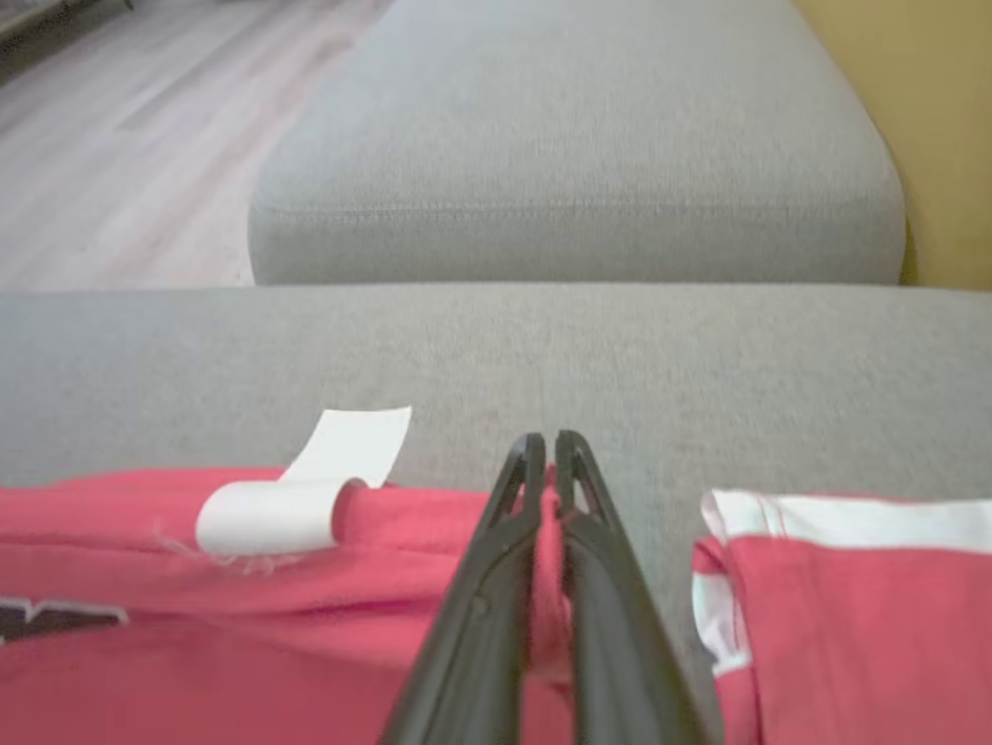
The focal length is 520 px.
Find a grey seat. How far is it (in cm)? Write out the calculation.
Location: (555, 132)
Edge pixels: (287, 135), (878, 134)
Size in the image = √((878 - 287)² + (135 - 134)²) = 591 px
Actual size ≈ 49.9 cm
Distance = focal length × actual size / size in the image = 520 × 49.9 / 591 = 43.9 cm
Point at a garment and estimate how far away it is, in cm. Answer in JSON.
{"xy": [986, 620], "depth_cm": 12.1}
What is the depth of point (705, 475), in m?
0.193
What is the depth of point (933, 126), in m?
0.391
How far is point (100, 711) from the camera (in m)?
0.134
